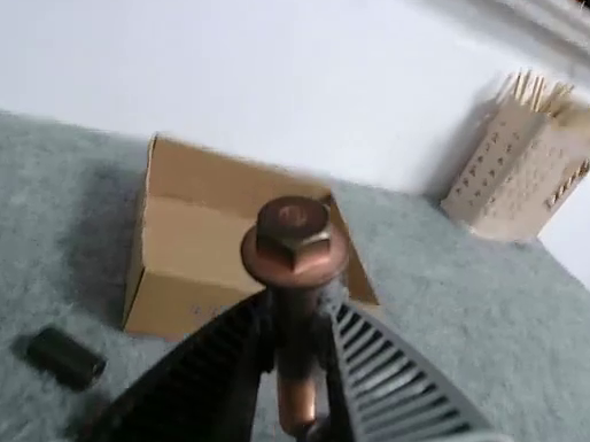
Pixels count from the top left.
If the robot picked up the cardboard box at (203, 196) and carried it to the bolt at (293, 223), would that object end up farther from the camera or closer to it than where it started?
closer
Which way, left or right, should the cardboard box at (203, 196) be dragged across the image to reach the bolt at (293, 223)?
right
